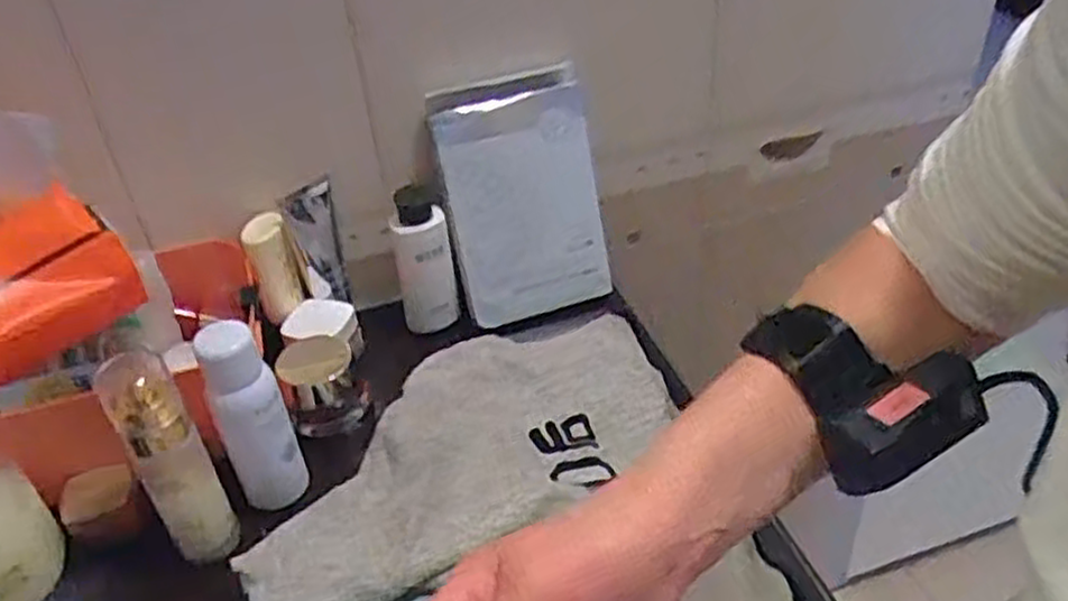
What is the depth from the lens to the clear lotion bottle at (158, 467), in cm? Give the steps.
Edge pixels: (118, 353), (221, 560)
Actual size across the view ≈ 14.2 cm
Size in the image = √((221 - 118)² + (560 - 353)²) = 231 px
Focal length ≈ 830 px
Distance from the camera = focal length × actual size / size in the image = 830 × 14.2 / 231 = 51.0 cm
